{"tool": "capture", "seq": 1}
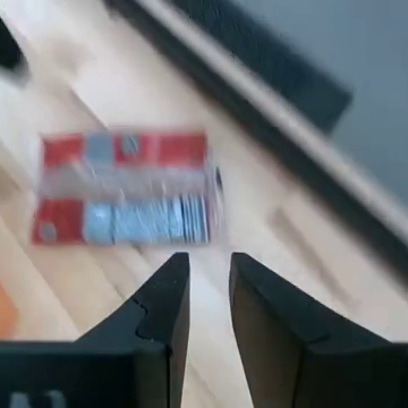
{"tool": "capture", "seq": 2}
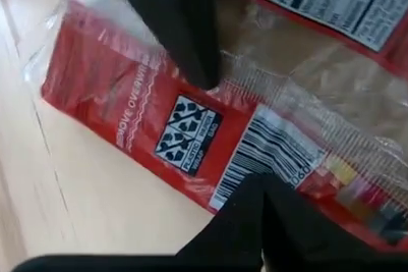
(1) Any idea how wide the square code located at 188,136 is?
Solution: 2.0 centimeters
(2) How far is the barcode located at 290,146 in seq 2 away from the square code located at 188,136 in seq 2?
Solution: 4.1 centimeters
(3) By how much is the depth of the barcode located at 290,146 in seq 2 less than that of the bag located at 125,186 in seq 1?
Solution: 22.2 centimeters
